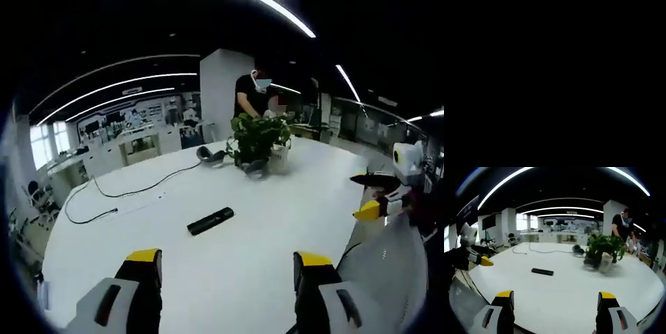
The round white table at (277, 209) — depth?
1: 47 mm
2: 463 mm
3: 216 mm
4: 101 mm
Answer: 2: 463 mm
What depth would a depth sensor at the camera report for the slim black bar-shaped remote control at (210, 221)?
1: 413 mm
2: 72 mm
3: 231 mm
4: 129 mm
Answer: 1: 413 mm
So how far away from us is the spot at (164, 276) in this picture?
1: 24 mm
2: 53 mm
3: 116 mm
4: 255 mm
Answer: 4: 255 mm
